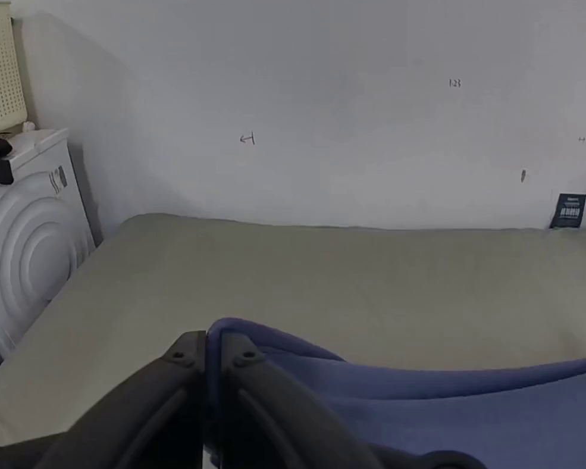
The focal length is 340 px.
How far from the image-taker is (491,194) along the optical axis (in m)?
1.087

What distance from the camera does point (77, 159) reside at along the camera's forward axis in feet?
3.497

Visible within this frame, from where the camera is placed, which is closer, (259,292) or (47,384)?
(47,384)

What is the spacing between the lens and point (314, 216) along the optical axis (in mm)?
1154

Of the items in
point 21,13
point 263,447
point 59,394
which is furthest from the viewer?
point 21,13

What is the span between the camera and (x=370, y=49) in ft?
2.829

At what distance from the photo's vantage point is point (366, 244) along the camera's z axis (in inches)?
39.88

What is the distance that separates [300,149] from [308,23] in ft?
1.256

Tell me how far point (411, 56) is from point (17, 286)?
1299mm

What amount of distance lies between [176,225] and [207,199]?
0.511 ft

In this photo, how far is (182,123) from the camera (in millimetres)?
994

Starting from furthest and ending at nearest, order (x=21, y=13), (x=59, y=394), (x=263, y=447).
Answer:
(x=21, y=13) > (x=59, y=394) > (x=263, y=447)

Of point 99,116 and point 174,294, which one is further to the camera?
point 99,116

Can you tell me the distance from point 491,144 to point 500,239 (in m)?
0.309

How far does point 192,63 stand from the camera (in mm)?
889

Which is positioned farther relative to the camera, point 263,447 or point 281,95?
point 281,95

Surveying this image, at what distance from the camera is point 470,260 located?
944 millimetres

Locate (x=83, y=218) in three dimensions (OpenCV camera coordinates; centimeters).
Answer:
(-73.2, -4.3, 103.0)

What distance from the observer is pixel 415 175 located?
1061mm

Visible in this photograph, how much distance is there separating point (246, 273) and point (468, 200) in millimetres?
802

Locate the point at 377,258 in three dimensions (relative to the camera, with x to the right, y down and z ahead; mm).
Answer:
(242, 69, 957)

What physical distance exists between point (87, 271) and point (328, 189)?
0.781 m

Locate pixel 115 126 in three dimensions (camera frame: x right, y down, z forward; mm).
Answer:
(-597, -367, 995)
